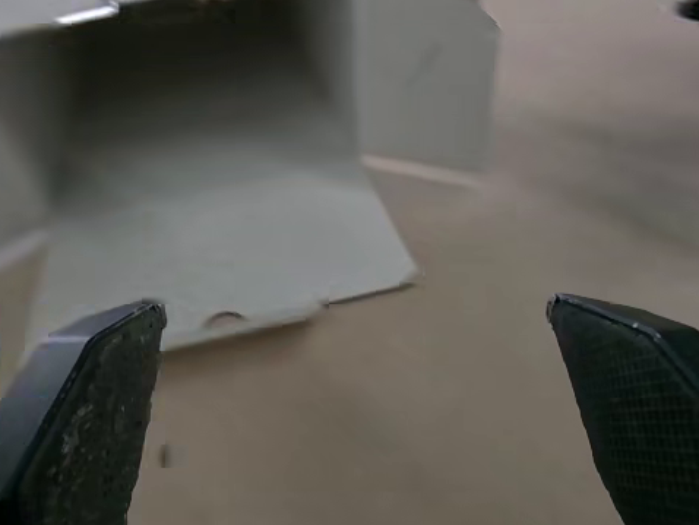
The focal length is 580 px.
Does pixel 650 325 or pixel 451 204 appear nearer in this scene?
pixel 650 325

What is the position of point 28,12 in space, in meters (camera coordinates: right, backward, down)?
(-0.110, -0.194, -0.086)

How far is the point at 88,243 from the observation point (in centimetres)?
21.7

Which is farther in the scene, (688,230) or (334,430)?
(688,230)

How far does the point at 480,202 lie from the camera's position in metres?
0.233

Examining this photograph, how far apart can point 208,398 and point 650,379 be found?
0.123 m

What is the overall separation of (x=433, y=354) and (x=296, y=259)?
0.206 ft

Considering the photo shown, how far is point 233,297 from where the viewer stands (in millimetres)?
194

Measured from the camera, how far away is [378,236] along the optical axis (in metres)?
0.218

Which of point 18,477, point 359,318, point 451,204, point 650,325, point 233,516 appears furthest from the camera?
point 451,204

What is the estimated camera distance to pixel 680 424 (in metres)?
0.068

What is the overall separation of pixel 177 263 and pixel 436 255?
9.4cm

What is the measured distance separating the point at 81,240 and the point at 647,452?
205 mm

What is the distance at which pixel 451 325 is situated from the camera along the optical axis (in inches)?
7.29

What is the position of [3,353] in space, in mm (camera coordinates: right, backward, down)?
(-112, -181, 29)

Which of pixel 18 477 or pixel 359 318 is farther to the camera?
pixel 359 318

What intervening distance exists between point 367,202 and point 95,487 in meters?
0.177

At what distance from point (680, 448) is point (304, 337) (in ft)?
0.414

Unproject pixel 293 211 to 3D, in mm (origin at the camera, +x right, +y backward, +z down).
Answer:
(-22, -229, -20)

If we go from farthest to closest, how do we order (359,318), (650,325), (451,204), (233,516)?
(451,204)
(359,318)
(233,516)
(650,325)

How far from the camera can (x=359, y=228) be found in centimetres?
22.1

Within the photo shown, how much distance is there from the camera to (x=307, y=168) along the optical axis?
250 mm

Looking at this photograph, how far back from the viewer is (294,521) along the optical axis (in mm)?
137
